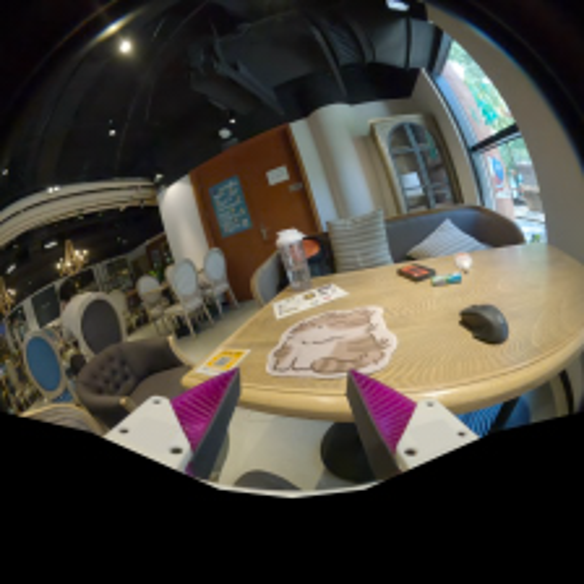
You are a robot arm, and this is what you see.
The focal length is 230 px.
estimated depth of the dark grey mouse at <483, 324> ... 0.261 metres.
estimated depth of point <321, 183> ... 2.784 metres.
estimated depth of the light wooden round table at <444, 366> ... 0.250 metres.
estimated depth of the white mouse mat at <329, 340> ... 0.431 metres.
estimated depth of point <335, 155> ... 2.435 metres.
